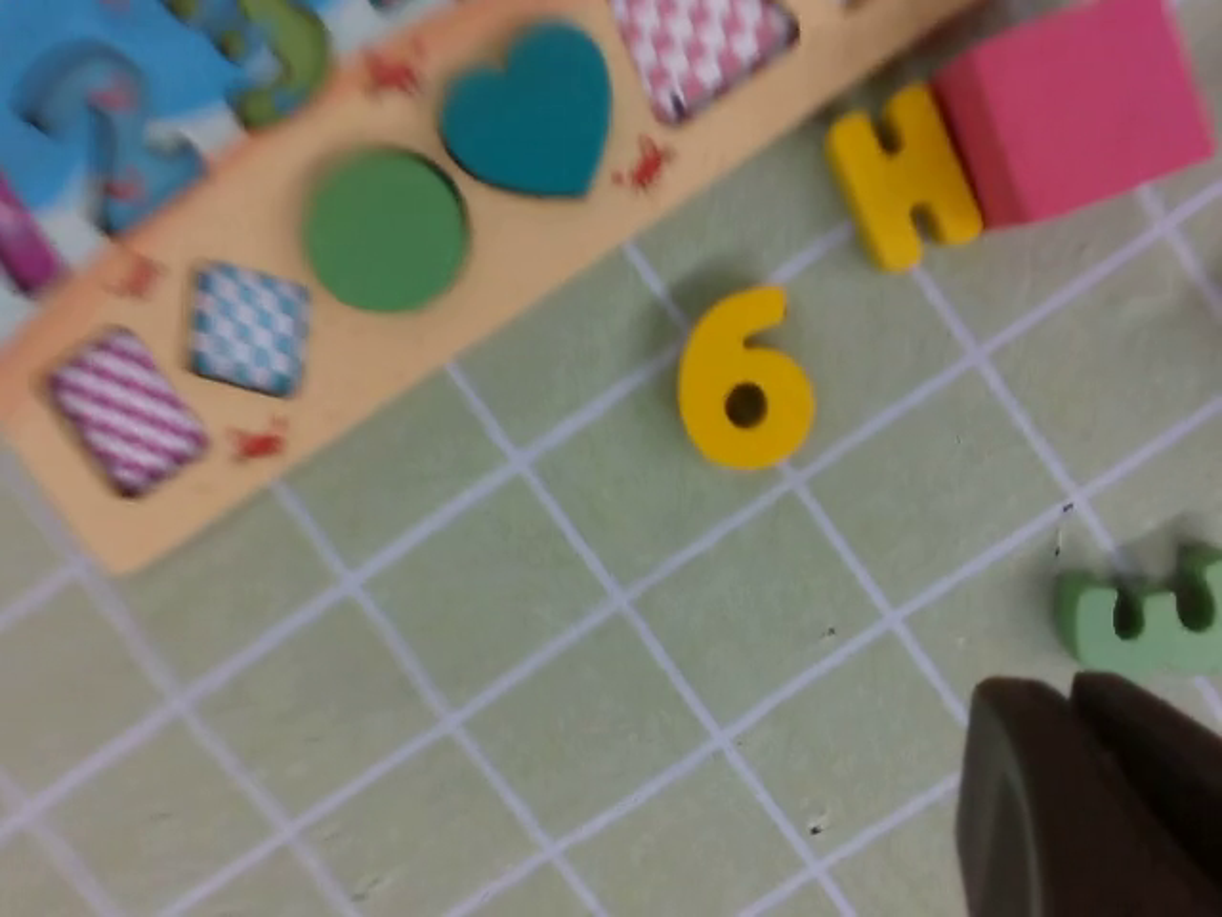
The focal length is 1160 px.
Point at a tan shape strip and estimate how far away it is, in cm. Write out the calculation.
Pixel: (327, 373)
Opposite edges: (373, 48), (541, 294)
Apparent span = √((541 - 373)² + (294 - 48)²) = 298 px
Real span ≈ 6.2 cm
Depth = focal length · real span / apparent span = 1160 · 6.2 / 298 = 24.1 cm
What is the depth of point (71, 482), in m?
0.256
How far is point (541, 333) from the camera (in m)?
0.254
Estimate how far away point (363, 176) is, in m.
0.243
